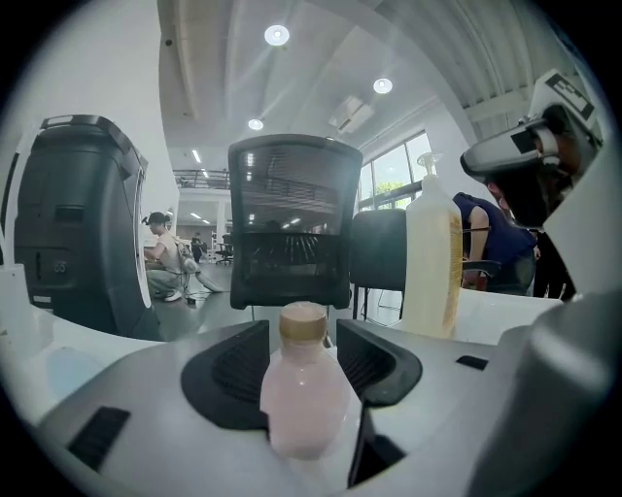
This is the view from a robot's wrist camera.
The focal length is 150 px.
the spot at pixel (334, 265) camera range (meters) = 0.578
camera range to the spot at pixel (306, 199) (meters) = 0.506
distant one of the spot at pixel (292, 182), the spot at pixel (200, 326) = spot at pixel (200, 326)
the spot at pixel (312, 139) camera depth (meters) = 0.414
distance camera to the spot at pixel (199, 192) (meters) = 4.519
